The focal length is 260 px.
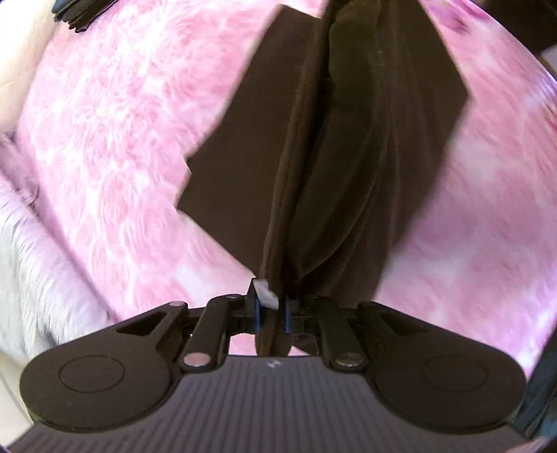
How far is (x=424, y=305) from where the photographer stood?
0.927 ft

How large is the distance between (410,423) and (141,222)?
0.43m

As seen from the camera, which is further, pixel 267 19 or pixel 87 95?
pixel 87 95

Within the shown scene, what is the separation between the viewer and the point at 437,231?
266 millimetres

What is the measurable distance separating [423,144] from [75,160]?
62.1cm

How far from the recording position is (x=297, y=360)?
0.208ft

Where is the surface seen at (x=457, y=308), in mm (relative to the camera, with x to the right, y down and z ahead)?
(241, 107, 268)

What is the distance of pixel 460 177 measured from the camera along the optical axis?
0.25m

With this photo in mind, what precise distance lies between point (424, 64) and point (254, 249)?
0.31 m

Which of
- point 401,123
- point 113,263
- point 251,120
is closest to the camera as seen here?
point 401,123

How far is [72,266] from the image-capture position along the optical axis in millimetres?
446

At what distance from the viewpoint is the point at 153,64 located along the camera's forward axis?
0.34 meters

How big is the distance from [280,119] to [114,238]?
0.35m

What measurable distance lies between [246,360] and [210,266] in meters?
0.31

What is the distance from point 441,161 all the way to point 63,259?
2.346ft

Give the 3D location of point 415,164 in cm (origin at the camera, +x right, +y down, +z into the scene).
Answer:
(14.5, -6.6, 23.4)

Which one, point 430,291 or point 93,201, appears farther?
point 93,201

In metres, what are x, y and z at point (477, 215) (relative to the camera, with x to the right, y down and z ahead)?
(0.249, -0.016, 0.247)

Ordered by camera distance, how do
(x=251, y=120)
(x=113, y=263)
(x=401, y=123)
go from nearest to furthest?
(x=401, y=123)
(x=251, y=120)
(x=113, y=263)

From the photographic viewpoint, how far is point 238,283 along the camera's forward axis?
34.9 centimetres

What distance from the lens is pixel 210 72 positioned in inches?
12.53

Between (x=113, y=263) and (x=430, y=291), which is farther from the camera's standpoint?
(x=113, y=263)

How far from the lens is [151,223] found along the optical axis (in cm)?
37.6
